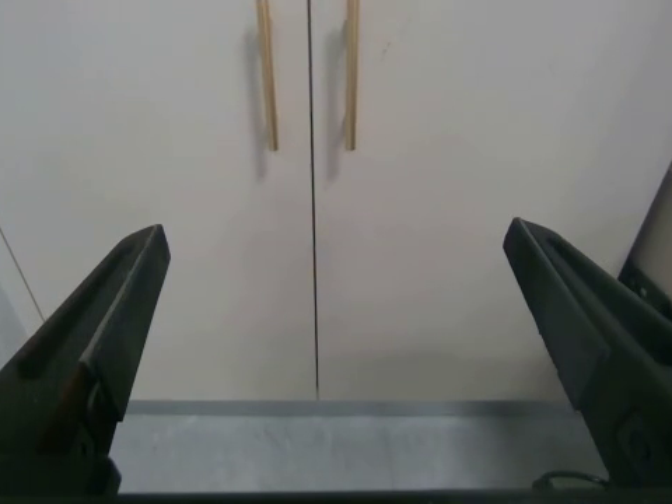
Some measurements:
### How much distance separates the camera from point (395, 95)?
48 cm

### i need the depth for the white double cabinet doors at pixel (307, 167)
52 cm

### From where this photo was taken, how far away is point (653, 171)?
54 cm

